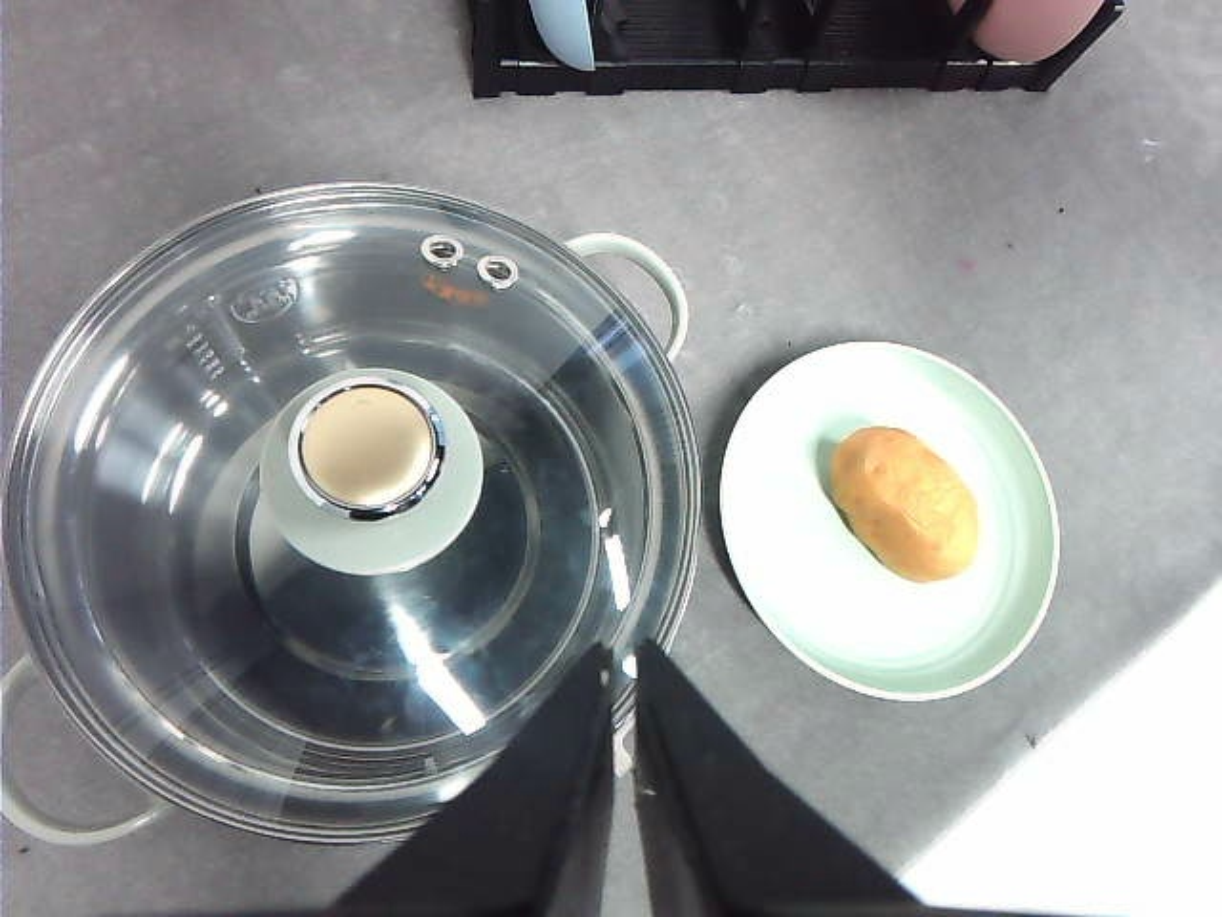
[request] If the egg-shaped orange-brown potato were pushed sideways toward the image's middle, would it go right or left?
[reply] Left.
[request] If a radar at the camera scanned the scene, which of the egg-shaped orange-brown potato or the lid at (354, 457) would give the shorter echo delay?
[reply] The lid.
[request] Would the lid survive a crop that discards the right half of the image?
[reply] Yes.
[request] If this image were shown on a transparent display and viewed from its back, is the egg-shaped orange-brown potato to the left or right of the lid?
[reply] Left.
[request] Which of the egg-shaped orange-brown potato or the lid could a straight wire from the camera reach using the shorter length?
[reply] The lid.
